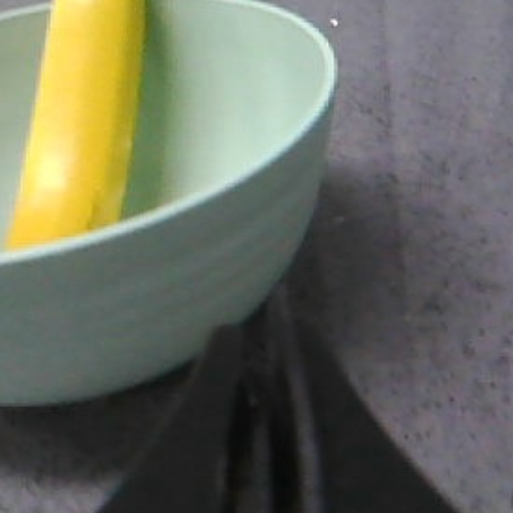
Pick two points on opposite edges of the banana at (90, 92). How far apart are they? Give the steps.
Physical size ≈ 4.0 cm
Edge pixels: (38, 83), (139, 102)
Apparent size = √((139 − 38)² + (102 − 83)²) = 103 px
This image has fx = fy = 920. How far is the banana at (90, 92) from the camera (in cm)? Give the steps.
Distance from the camera = focal length × physical size / apparent size = 920 × 4.0 / 103 = 35.7 cm
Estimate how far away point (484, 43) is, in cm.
54.0
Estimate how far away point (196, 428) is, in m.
0.087
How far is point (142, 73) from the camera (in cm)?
40.1
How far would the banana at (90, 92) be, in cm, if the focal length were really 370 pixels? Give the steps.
Distance from the camera = focal length × physical size / apparent size = 370 × 4.0 / 103 = 14.4 cm
